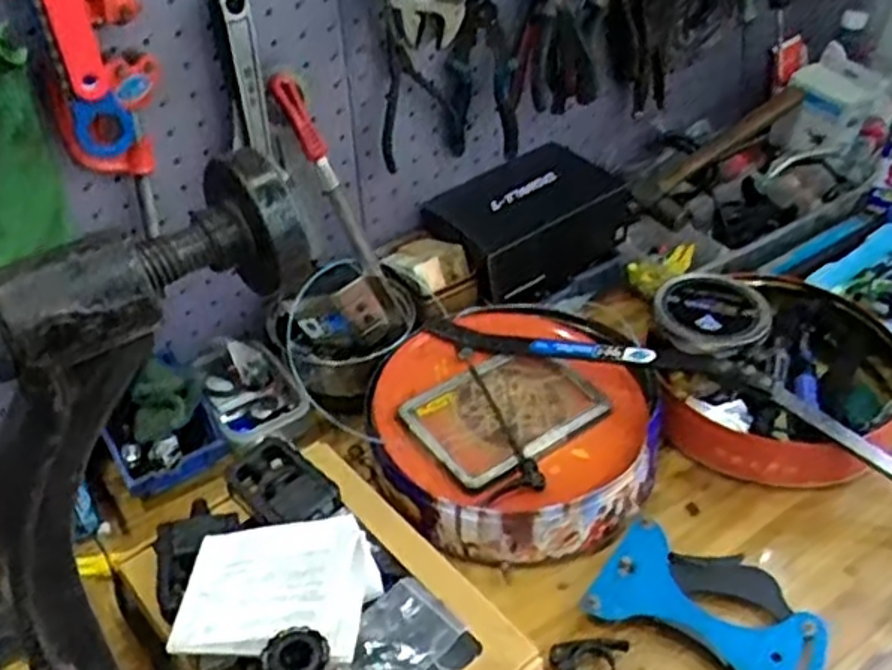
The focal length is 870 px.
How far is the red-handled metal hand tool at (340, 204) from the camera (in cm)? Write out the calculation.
Edge pixels: (277, 73), (400, 319)
Physical size across the line of sight ≈ 28.2 cm
Size in the image = √((400 - 277)² + (319 - 73)²) = 275 px
Depth = focal length · physical size / size in the image = 870 · 28.2 / 275 = 89.2 cm
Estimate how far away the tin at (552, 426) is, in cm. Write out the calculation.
Edge pixels: (368, 418), (661, 418)
Physical size across the line of sight ≈ 29.8 cm
Size in the image = 661 - 368 = 293 px
Depth = focal length · physical size / size in the image = 870 · 29.8 / 293 = 88.5 cm
